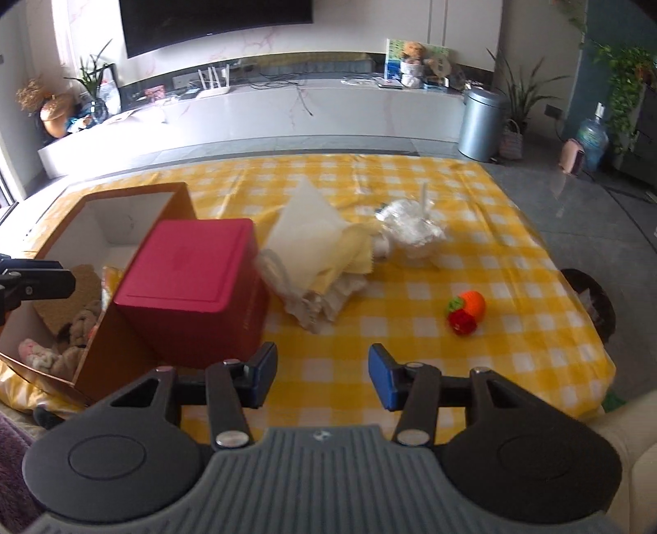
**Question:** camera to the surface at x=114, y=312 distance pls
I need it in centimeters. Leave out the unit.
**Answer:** 23.8

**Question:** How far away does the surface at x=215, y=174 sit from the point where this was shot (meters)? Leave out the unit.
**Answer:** 0.604

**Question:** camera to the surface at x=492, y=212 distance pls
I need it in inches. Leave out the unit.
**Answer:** 19.7

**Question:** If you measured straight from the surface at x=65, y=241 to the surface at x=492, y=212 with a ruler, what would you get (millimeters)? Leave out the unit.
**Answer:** 730

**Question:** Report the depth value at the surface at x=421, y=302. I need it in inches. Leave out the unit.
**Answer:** 14.8

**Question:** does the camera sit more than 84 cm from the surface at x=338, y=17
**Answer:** yes

